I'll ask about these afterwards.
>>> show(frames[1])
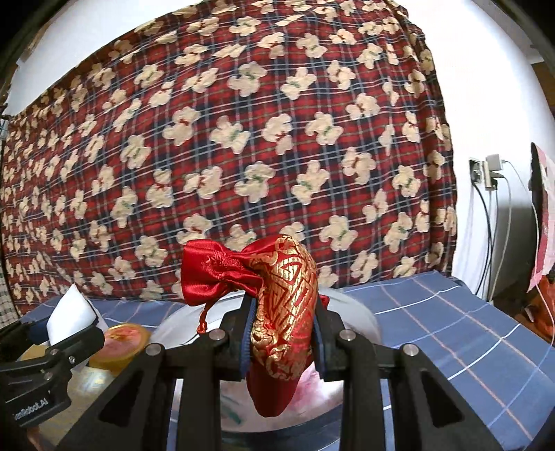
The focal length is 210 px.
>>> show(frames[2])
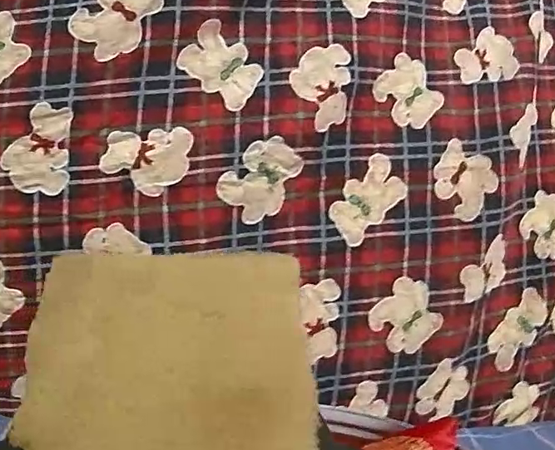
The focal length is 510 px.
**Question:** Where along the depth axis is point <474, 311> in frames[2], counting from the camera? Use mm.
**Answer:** About 492 millimetres from the camera.

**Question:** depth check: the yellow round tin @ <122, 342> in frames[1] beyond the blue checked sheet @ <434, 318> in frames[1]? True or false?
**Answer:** false

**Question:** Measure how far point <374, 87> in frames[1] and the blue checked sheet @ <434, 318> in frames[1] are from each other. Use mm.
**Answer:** ~478 millimetres

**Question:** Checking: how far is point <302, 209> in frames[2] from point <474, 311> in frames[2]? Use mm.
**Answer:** approx 209 millimetres

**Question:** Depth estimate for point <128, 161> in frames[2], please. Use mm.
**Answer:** About 403 millimetres from the camera.

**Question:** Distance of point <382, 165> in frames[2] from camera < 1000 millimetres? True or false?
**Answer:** true

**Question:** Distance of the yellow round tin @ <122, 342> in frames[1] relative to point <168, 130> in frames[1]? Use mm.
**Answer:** Straight line: 366 millimetres.

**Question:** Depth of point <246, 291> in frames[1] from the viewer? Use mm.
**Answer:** I'd estimate 103 millimetres.

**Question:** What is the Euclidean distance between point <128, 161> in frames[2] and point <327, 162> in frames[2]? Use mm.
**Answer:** Roughly 175 millimetres in a straight line.

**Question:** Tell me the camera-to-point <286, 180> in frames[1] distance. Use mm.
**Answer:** Point <286, 180> in frames[1] sits about 393 millimetres away.

